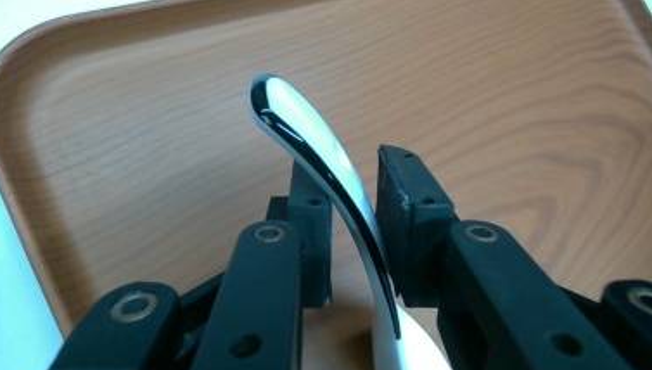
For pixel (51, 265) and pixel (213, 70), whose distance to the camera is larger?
Pixel (213, 70).
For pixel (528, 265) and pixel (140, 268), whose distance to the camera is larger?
Pixel (140, 268).
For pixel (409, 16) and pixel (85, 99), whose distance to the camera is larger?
Pixel (409, 16).
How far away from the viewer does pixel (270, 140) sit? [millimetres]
Approximately 139 mm.
